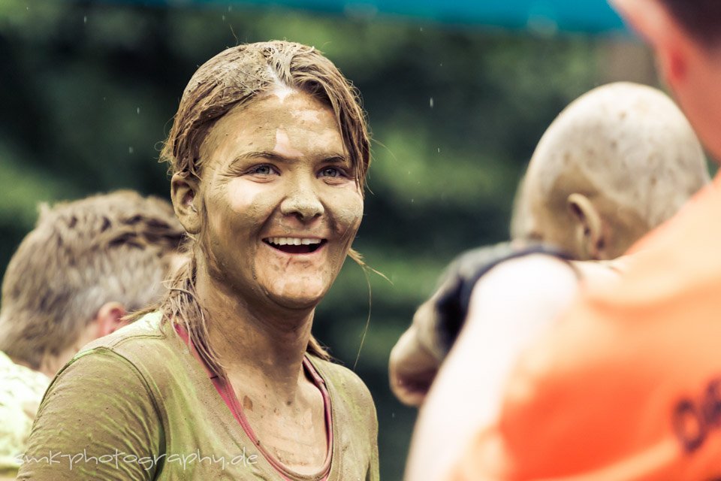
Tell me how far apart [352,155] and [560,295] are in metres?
2.82

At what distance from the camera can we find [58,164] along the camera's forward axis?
1977cm

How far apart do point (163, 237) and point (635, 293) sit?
5.47 m

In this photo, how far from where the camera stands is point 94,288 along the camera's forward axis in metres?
7.61

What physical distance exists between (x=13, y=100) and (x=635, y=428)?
17.8m

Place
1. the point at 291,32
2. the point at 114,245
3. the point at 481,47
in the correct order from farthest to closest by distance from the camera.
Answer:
the point at 481,47 > the point at 291,32 > the point at 114,245

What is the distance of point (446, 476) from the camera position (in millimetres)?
2604

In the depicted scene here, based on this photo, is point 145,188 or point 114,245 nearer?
point 114,245

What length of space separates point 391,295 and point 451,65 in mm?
3115

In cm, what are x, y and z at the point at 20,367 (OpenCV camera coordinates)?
(-110, 41, 699)

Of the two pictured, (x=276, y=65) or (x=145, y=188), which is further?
(x=145, y=188)

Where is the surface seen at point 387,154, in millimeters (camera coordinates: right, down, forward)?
(267, -839, 21047)

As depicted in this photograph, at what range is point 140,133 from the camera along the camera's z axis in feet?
65.3

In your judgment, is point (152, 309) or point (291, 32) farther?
point (291, 32)

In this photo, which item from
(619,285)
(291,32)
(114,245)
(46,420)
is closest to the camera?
(619,285)

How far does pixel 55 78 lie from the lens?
66.1 feet

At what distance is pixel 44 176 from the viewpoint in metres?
19.3

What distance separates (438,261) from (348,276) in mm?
1576

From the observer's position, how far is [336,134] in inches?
212

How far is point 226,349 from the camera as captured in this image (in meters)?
5.25

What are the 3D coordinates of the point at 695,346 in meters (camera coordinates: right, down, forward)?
(0.39, 0.12, 2.49)

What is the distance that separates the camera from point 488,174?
22.1m

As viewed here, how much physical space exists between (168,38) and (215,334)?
50.3ft
